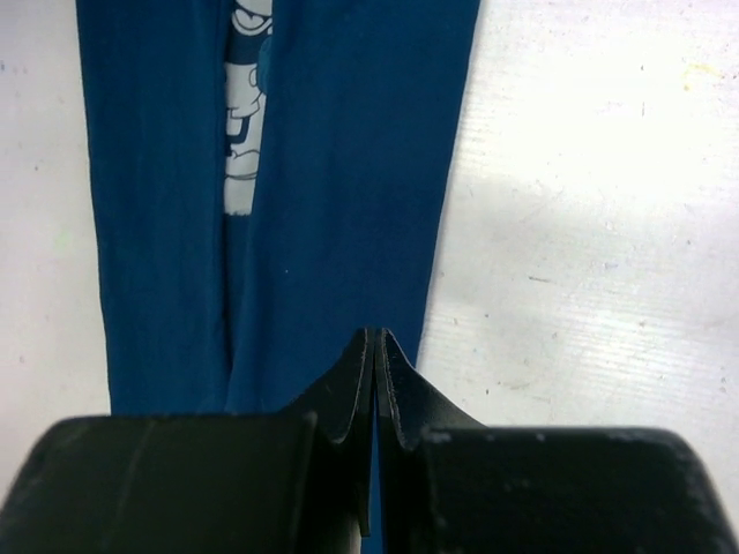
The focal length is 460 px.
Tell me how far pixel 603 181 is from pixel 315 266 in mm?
145

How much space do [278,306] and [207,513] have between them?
0.23m

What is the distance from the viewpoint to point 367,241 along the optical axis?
22.9 cm

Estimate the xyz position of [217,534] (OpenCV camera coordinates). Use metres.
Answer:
(-0.010, 0.016, 0.029)

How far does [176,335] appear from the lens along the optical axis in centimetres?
28.1

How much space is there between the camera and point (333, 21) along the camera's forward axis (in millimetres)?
216

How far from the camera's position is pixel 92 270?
29.7 cm

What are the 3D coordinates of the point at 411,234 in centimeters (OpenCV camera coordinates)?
(1.6, -2.5, 22.7)

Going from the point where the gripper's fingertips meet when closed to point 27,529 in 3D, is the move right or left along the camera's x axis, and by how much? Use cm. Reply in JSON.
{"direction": "left", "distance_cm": 2.1}

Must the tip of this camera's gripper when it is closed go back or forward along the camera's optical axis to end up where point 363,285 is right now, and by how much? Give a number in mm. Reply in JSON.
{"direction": "forward", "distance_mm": 86}

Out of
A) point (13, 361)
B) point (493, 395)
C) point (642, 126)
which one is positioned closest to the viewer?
point (642, 126)

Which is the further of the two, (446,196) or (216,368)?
(216,368)

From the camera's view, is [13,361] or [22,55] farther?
[13,361]

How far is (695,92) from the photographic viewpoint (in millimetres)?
192

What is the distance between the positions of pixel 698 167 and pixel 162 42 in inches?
10.67

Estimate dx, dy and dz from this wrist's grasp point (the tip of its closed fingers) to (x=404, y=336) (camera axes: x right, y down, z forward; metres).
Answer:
(0.015, 0.010, 0.093)

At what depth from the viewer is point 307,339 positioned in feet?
0.83

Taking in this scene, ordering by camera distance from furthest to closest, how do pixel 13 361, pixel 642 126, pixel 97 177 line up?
pixel 13 361 → pixel 97 177 → pixel 642 126

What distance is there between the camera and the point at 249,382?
273mm

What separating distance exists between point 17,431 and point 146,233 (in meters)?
0.22

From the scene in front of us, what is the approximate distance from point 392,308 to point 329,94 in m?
0.11

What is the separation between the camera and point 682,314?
0.21 metres

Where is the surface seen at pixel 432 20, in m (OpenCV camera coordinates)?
(0.025, -0.123, 0.209)

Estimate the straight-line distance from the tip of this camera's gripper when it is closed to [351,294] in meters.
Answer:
0.09

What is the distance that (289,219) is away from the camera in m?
0.24

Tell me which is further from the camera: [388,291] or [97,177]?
[97,177]
